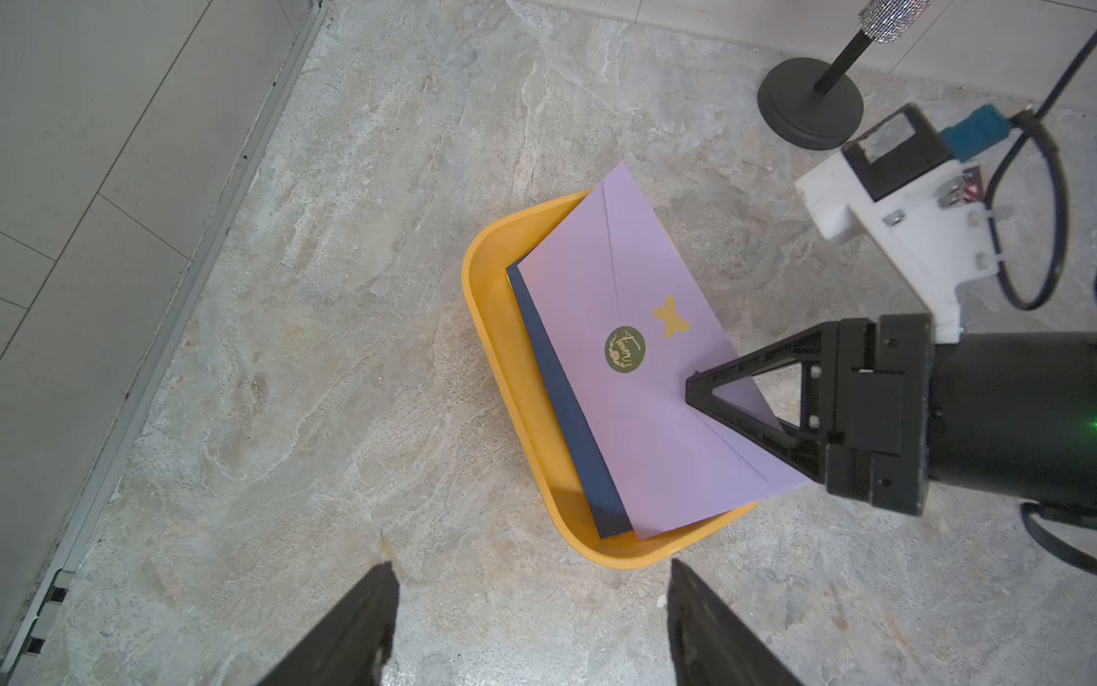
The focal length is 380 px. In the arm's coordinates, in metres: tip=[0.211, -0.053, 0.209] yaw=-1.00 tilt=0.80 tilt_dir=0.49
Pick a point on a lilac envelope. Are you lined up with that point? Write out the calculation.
Lilac envelope: at (640, 369)
Spot straight below the gripper: (510, 523)
Error right in the image ≈ 0.087 m
Error up in the image ≈ 0.096 m
Image right, in the arm's axes = (cos(yaw), sin(yaw)) = (cos(-1.00), sin(-1.00)) = (0.540, -0.841)
Image up, in the arm's axes = (-sin(yaw), cos(yaw)) = (0.841, 0.540)
Move = error right × image right + error up × image up = 0.087 × (0.540, -0.841) + 0.096 × (0.841, 0.540) = (0.128, -0.021) m
Goal = tip + move = (0.211, -0.053) + (0.128, -0.021) = (0.339, -0.074) m
Length of the move = √(0.128² + (-0.021)²) = 0.130 m
Lined up (within 0.02 m)? 0.130 ≥ 0.02, so no
